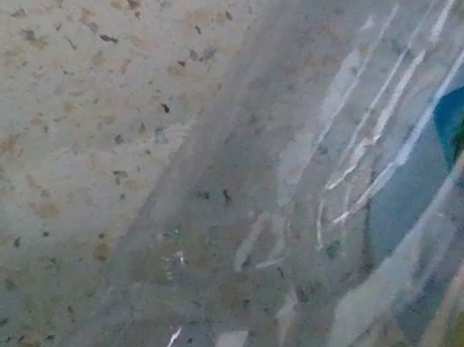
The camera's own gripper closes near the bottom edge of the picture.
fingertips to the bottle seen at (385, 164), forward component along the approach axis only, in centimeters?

3.2 centimeters in the pointing direction.

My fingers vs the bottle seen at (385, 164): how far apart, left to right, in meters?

0.043 meters to the right, roughly.

